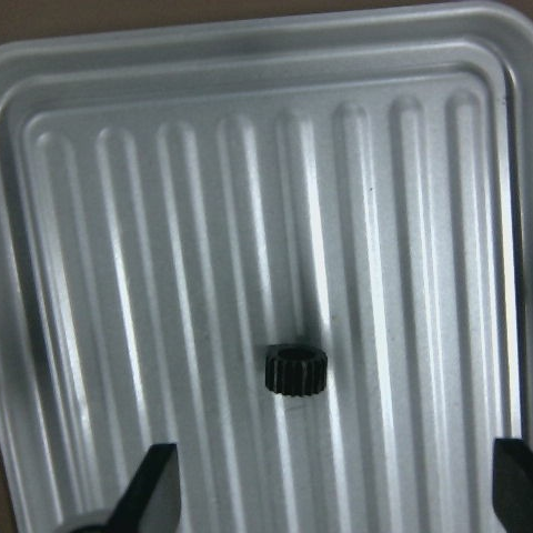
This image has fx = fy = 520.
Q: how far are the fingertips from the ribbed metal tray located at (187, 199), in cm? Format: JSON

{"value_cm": 9.7}

